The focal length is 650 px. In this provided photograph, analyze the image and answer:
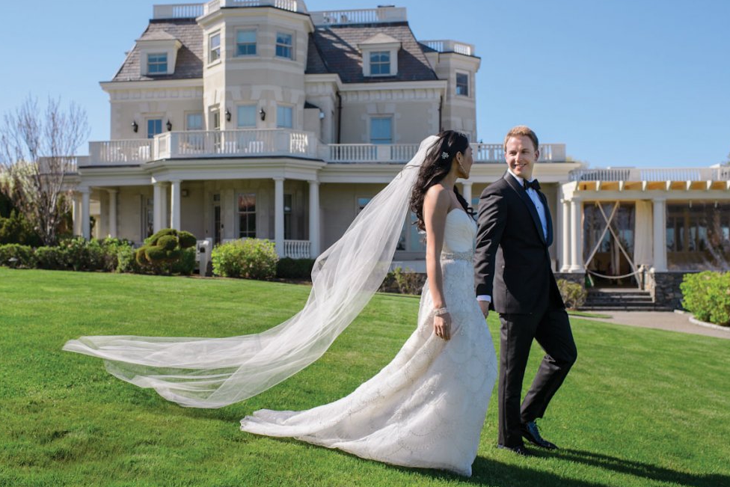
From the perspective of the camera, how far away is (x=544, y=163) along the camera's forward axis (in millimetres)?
25304

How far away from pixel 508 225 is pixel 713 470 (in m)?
2.57

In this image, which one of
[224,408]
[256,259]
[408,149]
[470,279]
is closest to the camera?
[470,279]

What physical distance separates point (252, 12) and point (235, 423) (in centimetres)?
2311

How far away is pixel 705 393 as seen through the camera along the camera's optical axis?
858 centimetres

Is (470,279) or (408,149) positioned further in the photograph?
(408,149)

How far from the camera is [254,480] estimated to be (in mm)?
4179

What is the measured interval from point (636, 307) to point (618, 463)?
20056 millimetres

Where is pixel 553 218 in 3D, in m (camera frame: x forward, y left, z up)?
(27.51, -7.93, 1.07)

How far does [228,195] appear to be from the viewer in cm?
2652

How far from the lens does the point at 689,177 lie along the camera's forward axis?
2572cm

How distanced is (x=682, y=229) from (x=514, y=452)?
85.1 ft

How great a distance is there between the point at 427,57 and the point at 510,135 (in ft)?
86.5

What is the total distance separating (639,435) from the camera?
620 centimetres

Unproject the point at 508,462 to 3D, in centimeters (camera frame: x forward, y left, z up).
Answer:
(487, -107, -163)

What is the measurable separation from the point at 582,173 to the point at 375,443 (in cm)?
2374

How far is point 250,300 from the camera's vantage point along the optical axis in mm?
13664

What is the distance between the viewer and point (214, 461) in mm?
4494

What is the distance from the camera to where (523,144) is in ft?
17.4

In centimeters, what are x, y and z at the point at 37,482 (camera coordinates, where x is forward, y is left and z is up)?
(393, 197, -144)

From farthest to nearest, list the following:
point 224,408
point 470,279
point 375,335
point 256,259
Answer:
point 256,259
point 375,335
point 224,408
point 470,279

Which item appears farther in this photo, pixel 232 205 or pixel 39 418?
pixel 232 205

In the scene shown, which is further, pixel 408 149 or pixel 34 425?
pixel 408 149
